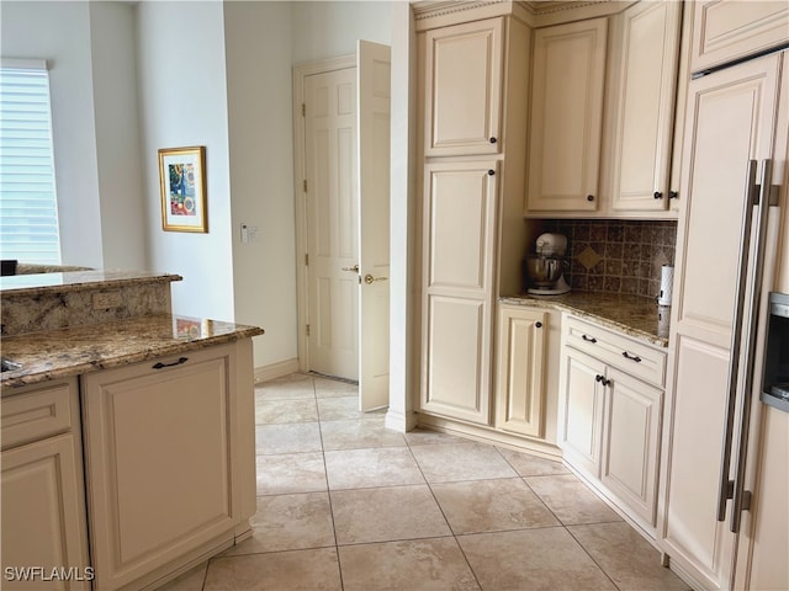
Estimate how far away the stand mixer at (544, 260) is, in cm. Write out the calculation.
Edges: (547, 232), (547, 295)
Actual span ≈ 36.0 cm
Span in the image = 295 - 232 = 63 px
Focal length ≈ 570 px
Distance = focal length * actual span / span in the image = 570 * 36.0 / 63 = 325.7 cm
